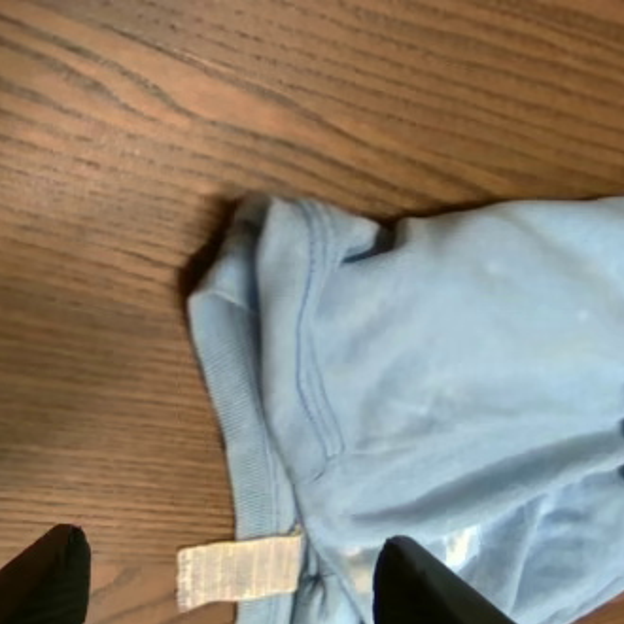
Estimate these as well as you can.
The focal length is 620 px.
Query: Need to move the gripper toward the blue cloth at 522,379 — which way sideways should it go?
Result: Right
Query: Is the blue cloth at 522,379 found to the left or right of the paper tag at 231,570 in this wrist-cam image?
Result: Right
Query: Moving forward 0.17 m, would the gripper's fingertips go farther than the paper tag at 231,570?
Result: Yes
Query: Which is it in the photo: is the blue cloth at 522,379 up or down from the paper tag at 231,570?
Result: Up
